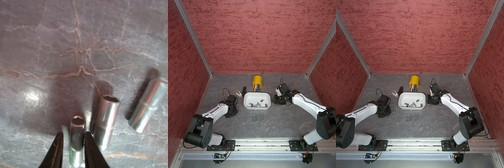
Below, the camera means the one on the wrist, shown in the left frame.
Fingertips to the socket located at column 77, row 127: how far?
0.018 m.
